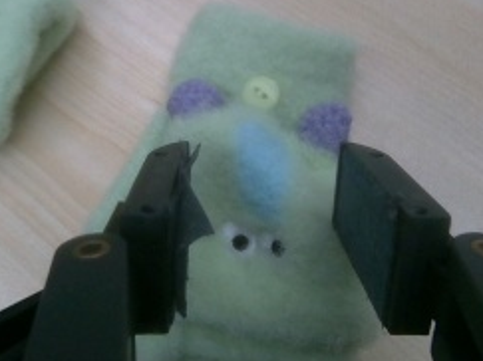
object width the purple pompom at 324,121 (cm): 1.5
